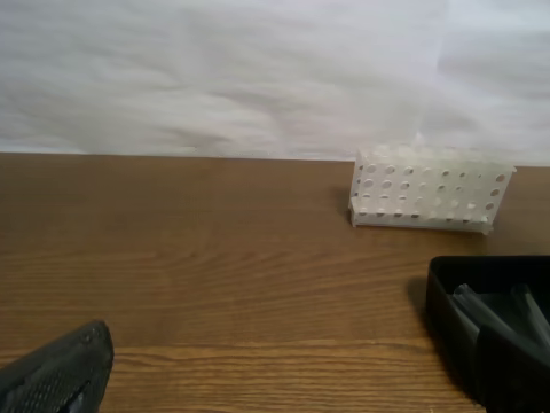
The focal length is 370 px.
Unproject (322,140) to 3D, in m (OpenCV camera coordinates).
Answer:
(0.081, -0.111, 0.624)

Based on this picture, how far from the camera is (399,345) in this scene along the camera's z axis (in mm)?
310

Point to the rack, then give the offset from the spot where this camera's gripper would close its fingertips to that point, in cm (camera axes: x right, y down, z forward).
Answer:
(425,188), offset (18.3, -5.8, 35.7)

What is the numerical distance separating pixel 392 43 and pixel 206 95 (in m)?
0.29

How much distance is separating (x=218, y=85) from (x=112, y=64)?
6.07 inches

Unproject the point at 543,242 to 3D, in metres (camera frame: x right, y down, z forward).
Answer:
(0.341, 0.046, 0.453)

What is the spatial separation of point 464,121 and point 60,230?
2.048 feet

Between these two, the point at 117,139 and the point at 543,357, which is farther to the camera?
the point at 117,139

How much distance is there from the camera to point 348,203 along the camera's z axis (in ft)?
1.70

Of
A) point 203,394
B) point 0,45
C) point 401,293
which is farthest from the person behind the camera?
point 0,45

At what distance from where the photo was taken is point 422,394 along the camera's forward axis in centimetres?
27.1

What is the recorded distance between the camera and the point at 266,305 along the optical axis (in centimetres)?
34.5

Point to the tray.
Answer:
(513,325)

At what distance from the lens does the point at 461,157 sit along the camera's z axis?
0.45 meters

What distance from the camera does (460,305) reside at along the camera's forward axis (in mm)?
339

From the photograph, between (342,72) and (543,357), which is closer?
(543,357)

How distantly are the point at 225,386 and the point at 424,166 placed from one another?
326 millimetres

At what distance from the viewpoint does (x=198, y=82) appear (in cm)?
56.8

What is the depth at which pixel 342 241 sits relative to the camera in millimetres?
438
